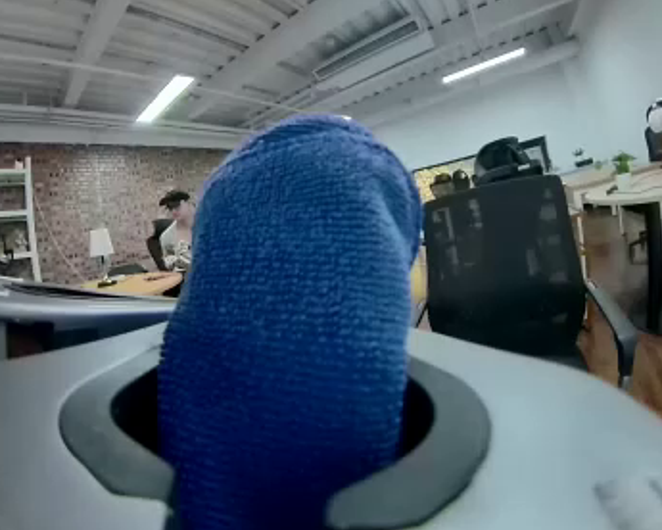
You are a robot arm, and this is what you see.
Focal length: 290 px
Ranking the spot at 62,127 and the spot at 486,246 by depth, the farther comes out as the spot at 62,127.
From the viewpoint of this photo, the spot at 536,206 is 86 cm away.
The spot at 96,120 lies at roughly 242 cm from the camera.
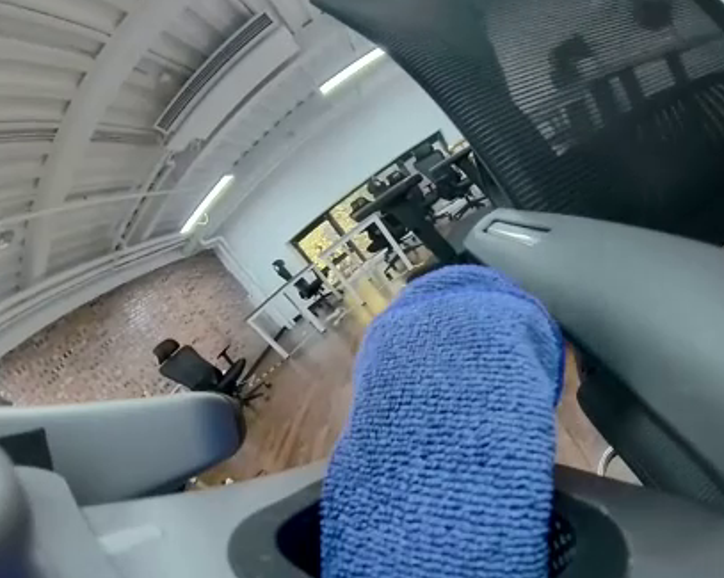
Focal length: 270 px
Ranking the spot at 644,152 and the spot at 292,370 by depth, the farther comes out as the spot at 292,370.
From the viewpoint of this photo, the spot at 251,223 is 521 cm away.
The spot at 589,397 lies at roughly 19 cm from the camera.
